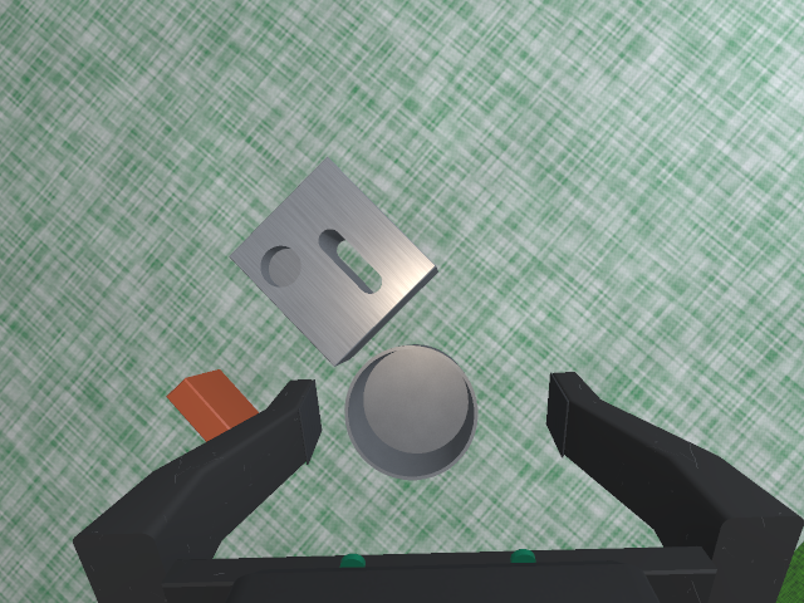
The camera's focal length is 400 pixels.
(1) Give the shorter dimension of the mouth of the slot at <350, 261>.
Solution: 1.2 cm
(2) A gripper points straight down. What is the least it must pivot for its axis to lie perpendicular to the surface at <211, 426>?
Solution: 0 deg
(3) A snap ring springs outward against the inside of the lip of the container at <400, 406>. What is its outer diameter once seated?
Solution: 6.6 cm
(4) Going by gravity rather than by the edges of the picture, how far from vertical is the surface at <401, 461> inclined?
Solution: 4 deg
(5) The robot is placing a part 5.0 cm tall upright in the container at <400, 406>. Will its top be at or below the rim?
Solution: no
